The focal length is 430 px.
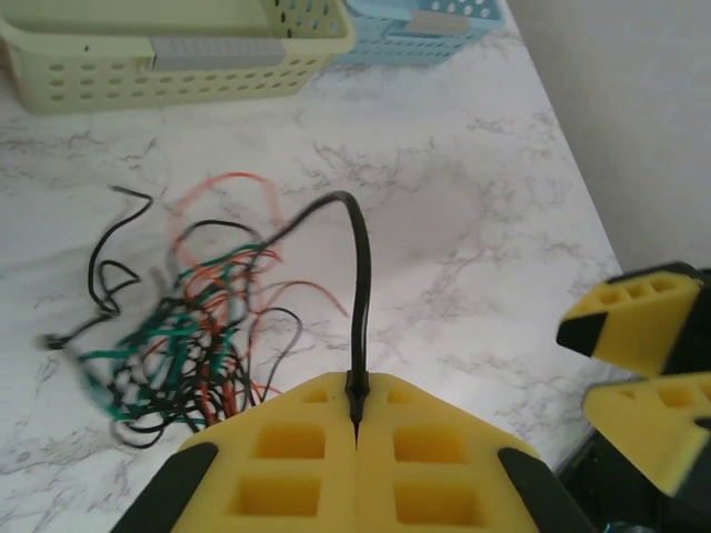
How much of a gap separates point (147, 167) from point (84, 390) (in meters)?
0.145

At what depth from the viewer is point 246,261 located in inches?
12.21

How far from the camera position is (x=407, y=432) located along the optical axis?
2.82 inches

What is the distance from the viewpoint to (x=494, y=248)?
1.521 feet

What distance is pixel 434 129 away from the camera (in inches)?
18.02

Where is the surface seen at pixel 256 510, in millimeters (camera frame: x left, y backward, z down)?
(14, -63, 36)

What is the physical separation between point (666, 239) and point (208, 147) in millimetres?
625

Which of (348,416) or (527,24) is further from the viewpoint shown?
(527,24)

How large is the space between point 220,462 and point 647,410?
0.513ft

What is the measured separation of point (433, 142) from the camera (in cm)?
45.2

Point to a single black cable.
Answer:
(361,251)

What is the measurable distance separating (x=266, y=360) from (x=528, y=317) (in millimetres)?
299

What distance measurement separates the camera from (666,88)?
55.8 centimetres

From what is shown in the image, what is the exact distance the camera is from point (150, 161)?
291 millimetres

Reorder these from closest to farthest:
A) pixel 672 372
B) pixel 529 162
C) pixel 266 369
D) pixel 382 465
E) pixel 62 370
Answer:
pixel 382 465
pixel 672 372
pixel 62 370
pixel 266 369
pixel 529 162

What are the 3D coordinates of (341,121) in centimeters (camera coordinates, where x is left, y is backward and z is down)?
(1.1, -39.0, -13.0)

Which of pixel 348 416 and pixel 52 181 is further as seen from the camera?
pixel 52 181

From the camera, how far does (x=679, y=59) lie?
0.540 m
